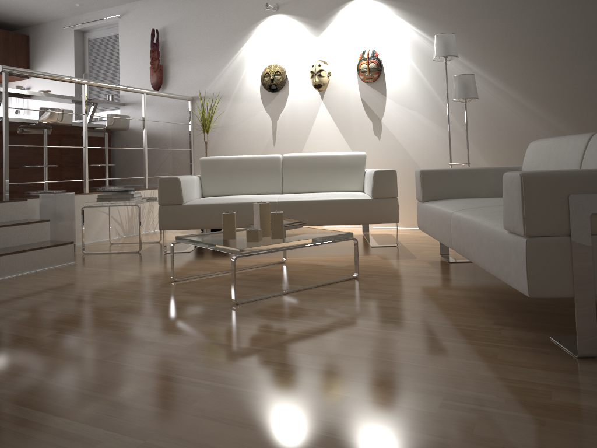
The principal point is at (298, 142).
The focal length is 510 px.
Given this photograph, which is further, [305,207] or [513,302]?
[305,207]

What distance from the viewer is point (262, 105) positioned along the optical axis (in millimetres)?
5609

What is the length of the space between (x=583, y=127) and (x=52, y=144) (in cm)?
538

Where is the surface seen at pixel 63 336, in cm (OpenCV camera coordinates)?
(-90, 75, 196)

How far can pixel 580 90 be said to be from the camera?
4.21 metres

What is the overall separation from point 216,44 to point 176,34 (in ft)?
2.03

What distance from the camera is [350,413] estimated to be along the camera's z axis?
1277 millimetres

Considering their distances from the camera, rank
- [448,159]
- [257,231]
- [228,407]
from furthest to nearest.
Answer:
1. [448,159]
2. [257,231]
3. [228,407]

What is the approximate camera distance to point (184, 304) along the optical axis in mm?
2380

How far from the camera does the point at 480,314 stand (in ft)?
6.78

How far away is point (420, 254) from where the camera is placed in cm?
348

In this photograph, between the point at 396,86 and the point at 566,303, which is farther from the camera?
the point at 396,86

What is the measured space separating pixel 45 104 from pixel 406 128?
5222 millimetres

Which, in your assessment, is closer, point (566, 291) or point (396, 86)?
point (566, 291)

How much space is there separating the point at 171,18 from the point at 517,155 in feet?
13.9

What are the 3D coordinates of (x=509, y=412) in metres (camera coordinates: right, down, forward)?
(0.52, 0.66, 1.25)

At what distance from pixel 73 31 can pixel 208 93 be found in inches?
98.5

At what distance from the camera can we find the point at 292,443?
115cm

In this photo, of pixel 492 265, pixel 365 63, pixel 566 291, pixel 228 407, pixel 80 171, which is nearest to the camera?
pixel 228 407

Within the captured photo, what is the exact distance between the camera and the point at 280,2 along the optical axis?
18.2 ft

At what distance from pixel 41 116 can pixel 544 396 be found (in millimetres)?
4964

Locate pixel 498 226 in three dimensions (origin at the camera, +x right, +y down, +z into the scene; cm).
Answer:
(73, 31, 188)

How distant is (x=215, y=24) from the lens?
5.93 metres
